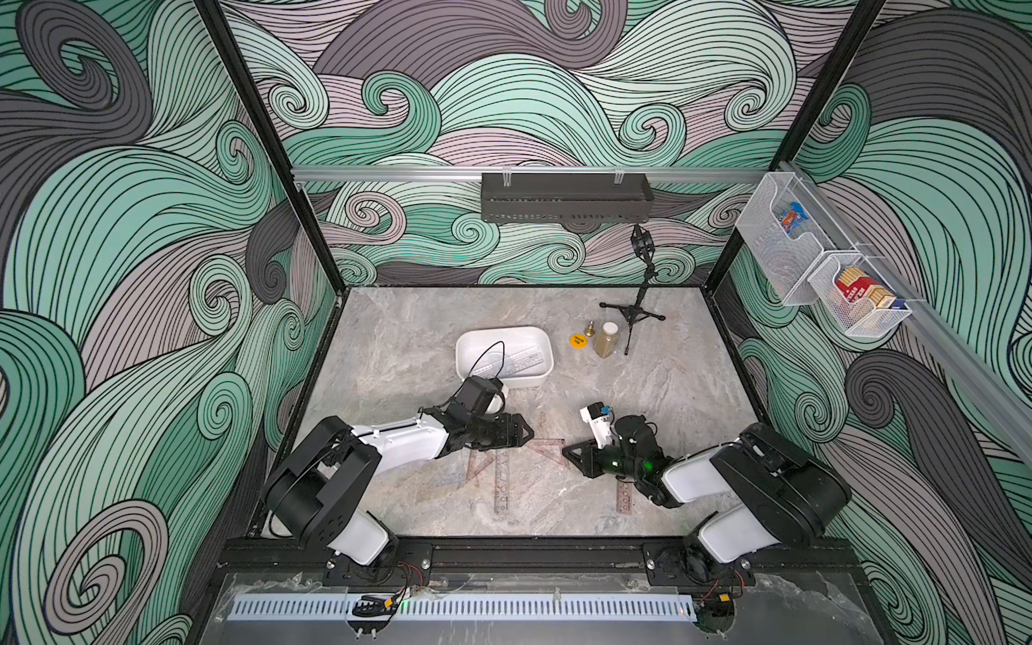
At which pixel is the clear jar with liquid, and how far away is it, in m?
(606, 342), 1.005 m
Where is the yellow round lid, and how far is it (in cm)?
(577, 341), 109.9 cm
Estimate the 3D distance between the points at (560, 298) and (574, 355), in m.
0.22
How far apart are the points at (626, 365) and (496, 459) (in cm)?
43.2
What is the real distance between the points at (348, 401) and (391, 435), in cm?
50.5
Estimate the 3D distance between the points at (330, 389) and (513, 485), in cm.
52.2
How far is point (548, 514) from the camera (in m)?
0.81
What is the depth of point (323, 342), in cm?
116.0
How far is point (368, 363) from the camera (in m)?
1.05
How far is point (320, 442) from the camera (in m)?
0.47
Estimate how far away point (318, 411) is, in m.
0.96
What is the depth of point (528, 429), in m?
0.84
